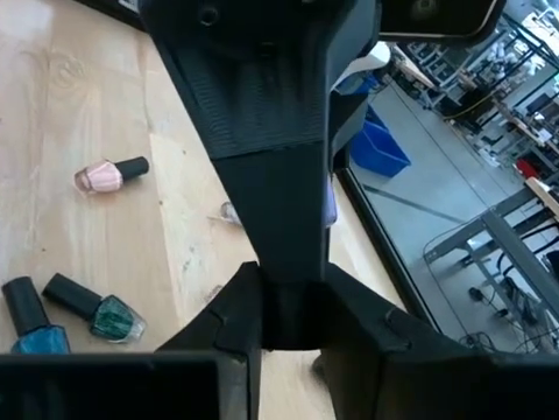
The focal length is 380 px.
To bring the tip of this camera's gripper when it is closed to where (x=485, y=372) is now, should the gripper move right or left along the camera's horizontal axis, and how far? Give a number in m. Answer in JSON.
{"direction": "right", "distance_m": 0.018}

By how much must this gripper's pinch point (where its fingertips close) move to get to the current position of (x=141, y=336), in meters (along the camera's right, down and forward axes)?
(-0.090, 0.062, 0.123)

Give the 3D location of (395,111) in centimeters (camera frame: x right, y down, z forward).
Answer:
(146.5, -125.8, 493.5)

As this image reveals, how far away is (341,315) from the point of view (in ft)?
0.251

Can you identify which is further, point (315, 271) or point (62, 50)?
point (62, 50)

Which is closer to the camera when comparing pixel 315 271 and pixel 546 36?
pixel 315 271

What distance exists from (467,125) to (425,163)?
1.706m

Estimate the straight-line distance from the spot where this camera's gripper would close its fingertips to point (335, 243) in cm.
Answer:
34.7

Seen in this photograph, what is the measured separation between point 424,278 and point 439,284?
0.161 m

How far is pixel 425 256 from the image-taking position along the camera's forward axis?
273.0 cm

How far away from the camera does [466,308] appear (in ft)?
8.533

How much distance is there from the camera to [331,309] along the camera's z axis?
0.083 m

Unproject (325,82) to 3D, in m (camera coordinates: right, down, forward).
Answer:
(0.010, -0.029, 0.087)

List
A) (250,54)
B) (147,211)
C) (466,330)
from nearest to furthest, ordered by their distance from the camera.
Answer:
(250,54) → (147,211) → (466,330)

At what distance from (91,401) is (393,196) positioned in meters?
3.173

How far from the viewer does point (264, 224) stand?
89 mm

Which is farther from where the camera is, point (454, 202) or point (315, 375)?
point (454, 202)

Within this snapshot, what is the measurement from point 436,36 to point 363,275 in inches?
12.95

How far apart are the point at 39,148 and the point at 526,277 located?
2.745 m

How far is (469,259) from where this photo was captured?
3.112 m

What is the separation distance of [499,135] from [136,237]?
5.855 meters

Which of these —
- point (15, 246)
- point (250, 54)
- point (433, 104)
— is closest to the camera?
point (250, 54)

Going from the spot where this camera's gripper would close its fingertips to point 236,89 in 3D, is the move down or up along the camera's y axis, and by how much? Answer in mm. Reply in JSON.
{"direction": "up", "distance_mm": 47}

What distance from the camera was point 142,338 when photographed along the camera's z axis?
23.2 cm

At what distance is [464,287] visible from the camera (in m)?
2.797

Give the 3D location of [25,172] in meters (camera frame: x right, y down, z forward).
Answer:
(-0.180, -0.027, 0.251)

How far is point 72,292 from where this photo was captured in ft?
0.685
